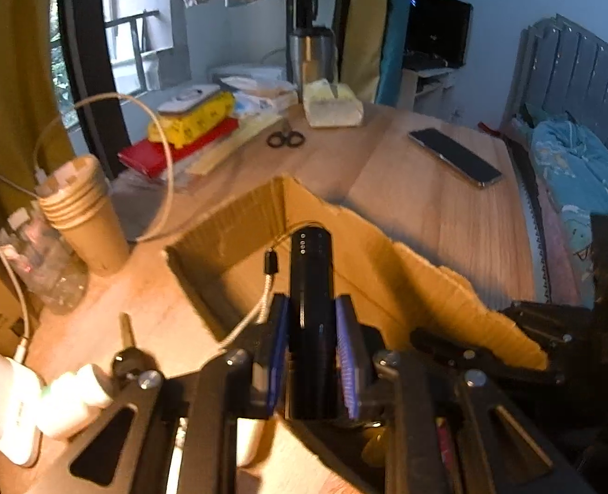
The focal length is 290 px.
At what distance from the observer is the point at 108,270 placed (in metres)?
0.250

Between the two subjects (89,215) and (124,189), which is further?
(124,189)

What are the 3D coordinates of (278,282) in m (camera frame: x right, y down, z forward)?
(-0.022, 0.031, 0.246)

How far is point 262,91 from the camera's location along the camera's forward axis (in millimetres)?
477

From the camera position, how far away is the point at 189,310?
0.232 meters

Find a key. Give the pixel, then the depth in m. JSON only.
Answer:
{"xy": [125, 337], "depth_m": 0.206}

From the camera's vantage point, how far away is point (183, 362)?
199 mm

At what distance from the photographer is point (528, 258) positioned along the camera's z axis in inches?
10.29

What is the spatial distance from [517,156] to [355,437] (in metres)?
1.802

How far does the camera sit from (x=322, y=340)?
0.348 feet

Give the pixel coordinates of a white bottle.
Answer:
(74, 397)

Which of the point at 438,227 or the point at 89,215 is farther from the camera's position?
the point at 438,227

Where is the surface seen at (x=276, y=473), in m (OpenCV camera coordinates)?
(-0.019, 0.150, 0.144)

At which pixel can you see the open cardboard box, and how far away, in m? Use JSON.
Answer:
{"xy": [227, 229], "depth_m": 0.232}

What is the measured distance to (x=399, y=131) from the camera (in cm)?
46.0

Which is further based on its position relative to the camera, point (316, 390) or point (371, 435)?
point (371, 435)

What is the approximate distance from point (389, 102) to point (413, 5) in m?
0.975

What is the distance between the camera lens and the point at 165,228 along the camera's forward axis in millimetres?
303

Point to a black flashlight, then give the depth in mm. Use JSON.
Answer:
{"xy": [311, 258], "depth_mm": 127}

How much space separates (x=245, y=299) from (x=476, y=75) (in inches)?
86.92

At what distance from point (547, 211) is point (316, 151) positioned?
1.053 m
